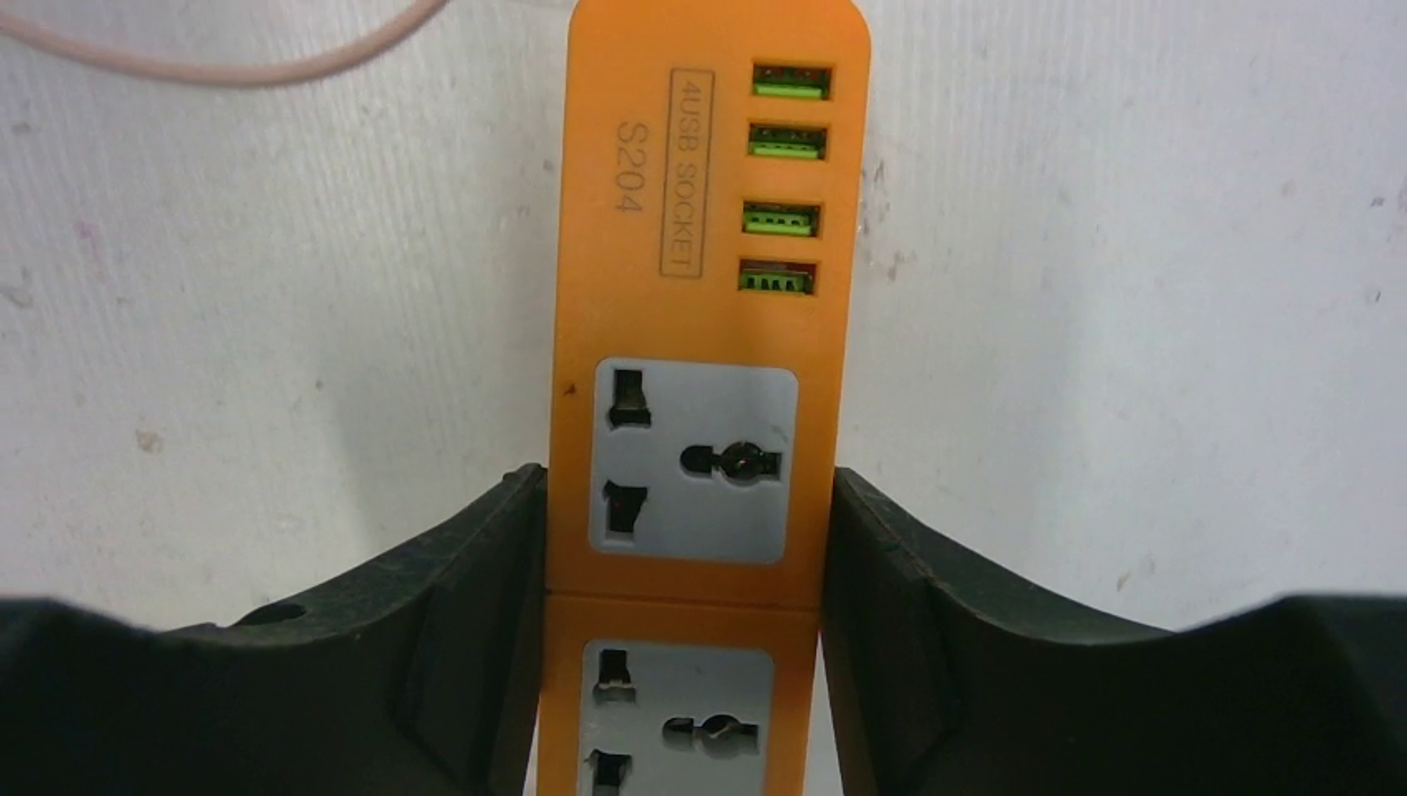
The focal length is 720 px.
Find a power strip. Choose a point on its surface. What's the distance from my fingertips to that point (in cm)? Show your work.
Where the fingertips would meet: at (683, 485), depth: about 14.9 cm
Power strip: at (715, 87), depth: about 11.1 cm
Forward = object depth - fingertip depth = 11.1 - 14.9 = -3.8 cm
Right of the fingertips: about 0.6 cm
Down from the fingertips: about -6.6 cm
Straight-line distance = sqrt(forward^2 + right^2 + down^2) = sqrt((-3.8)^2 + 0.6^2 + (-6.6)^2) = 7.6 cm
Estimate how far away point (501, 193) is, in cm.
14.8
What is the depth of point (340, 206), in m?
0.146
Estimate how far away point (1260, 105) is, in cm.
15.8
